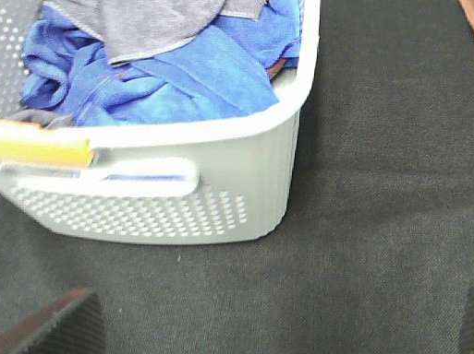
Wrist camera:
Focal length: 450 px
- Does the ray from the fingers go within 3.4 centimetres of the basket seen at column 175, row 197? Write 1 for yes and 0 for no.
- 0
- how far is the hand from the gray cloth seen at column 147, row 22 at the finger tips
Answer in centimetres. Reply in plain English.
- Around 41.0 centimetres, I'd say.
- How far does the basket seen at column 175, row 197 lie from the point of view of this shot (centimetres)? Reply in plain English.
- Somewhere near 31.8 centimetres.
